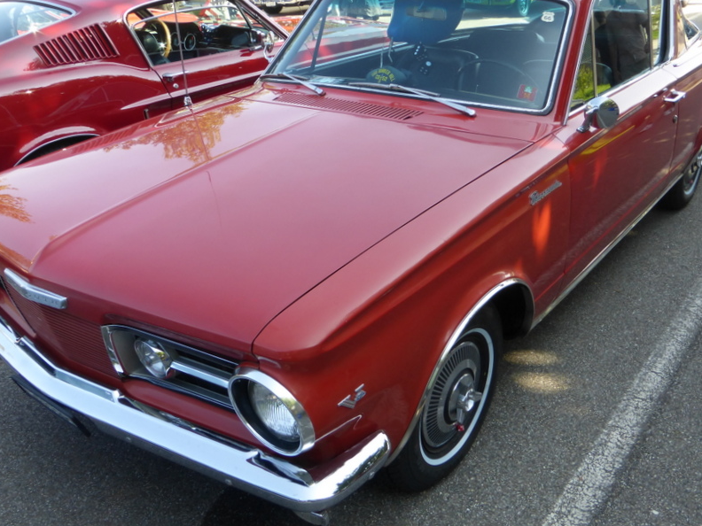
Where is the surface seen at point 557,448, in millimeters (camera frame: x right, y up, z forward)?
(788, -706, 2574)

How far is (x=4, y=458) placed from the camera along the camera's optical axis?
8.61 feet

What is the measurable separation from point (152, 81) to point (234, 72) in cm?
68

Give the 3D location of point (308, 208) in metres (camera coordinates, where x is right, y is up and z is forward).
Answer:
(-0.14, 0.18, 2.19)

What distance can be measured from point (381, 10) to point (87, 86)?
6.67ft

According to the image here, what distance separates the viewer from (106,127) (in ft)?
14.1

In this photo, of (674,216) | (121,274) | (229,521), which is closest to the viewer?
(121,274)

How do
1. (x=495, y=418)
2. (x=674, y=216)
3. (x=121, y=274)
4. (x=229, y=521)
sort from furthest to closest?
(x=674, y=216)
(x=495, y=418)
(x=229, y=521)
(x=121, y=274)

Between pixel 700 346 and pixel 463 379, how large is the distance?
144 centimetres

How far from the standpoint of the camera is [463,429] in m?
2.47

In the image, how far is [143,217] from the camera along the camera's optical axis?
86.0 inches

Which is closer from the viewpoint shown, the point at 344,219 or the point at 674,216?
the point at 344,219

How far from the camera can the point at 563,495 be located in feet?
7.76

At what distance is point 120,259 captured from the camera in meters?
2.00

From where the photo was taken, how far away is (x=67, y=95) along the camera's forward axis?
13.5 ft

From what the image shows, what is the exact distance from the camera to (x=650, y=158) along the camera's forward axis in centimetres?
342

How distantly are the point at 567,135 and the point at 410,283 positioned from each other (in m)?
1.15

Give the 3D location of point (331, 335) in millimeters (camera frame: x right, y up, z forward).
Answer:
(-48, -181, 1691)

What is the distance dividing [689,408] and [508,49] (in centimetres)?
168

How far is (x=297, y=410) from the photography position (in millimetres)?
1670

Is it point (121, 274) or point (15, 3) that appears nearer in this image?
point (121, 274)

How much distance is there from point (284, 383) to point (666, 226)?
3.51 m

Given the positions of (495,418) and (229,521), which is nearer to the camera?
(229,521)
